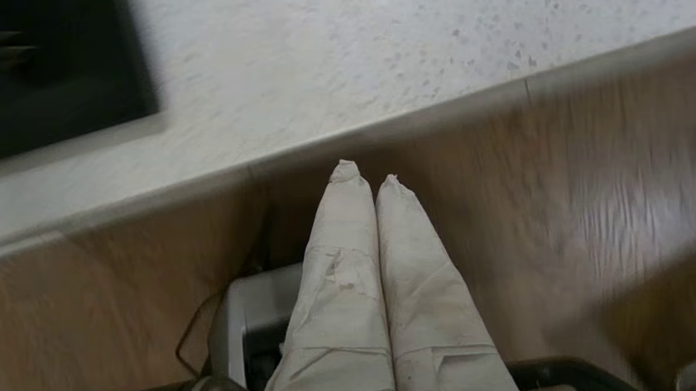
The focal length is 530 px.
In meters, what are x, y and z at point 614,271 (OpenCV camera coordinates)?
(0.556, 0.160, 1.120)

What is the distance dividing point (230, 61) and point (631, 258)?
1.06 m

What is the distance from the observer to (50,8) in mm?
317

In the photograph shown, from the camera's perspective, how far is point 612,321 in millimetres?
1124

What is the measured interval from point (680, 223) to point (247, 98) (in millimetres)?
1097

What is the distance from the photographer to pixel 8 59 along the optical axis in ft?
1.07

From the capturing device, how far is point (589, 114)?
1095 mm

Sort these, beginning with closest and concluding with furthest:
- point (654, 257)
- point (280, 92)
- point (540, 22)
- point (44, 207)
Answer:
1. point (540, 22)
2. point (280, 92)
3. point (44, 207)
4. point (654, 257)

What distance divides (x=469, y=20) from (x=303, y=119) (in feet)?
0.33

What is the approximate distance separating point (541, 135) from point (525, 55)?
2.887 ft

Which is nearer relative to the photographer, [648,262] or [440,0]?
[440,0]

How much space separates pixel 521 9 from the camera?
0.881ft

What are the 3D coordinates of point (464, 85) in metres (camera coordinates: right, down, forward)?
(0.060, -0.056, 0.281)

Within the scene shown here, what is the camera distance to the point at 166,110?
1.041 feet

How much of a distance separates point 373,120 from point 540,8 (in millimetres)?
97

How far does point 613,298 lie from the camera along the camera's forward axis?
1122mm

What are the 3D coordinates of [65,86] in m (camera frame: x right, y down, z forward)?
(-0.172, -0.067, 0.323)

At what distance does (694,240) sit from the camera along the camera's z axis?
1.11 metres

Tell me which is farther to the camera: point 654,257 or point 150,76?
point 654,257

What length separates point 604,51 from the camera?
264 mm

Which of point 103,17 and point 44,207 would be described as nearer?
point 103,17

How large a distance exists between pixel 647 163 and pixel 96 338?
1219 millimetres

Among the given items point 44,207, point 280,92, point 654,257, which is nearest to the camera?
point 280,92
